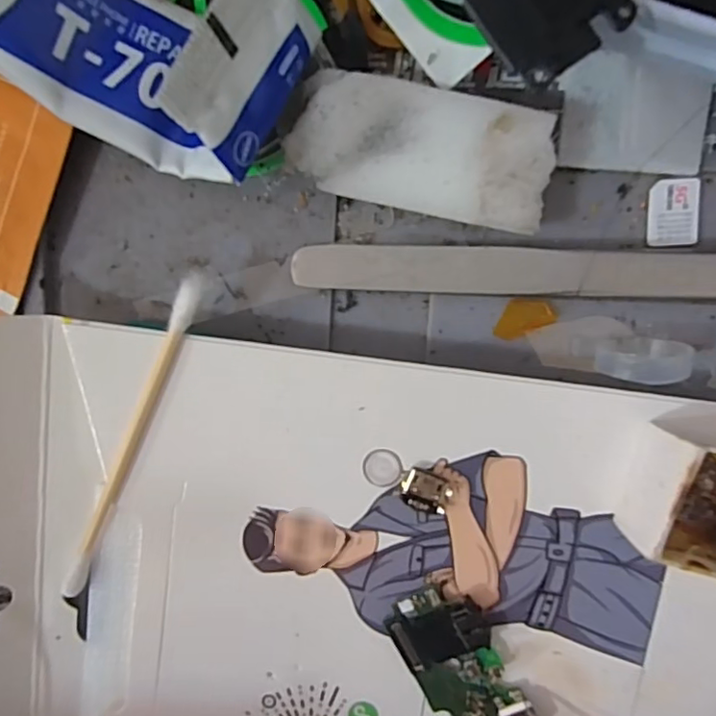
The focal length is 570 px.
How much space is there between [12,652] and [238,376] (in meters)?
0.080

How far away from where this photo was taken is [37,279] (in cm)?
11.6

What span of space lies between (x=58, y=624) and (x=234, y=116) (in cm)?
11.1

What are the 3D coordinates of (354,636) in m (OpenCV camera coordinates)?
(-0.001, 0.058, 0.117)

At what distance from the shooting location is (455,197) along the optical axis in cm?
10.6

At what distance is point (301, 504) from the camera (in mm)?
114

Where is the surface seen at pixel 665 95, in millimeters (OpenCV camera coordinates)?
(51, -44, 102)

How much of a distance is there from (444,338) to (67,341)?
76 mm

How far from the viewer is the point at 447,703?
117 millimetres

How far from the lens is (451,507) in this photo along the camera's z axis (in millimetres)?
113

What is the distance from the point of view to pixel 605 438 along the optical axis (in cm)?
11.1

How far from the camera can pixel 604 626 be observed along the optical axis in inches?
4.55

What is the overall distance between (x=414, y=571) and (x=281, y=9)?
103 millimetres

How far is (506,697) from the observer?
0.378ft

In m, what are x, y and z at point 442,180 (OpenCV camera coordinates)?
(0.015, -0.031, 0.104)

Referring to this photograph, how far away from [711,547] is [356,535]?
63 millimetres

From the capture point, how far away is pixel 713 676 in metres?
0.116

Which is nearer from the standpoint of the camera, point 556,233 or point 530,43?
point 530,43

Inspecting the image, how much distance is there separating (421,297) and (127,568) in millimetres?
84

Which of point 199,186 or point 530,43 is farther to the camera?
point 199,186
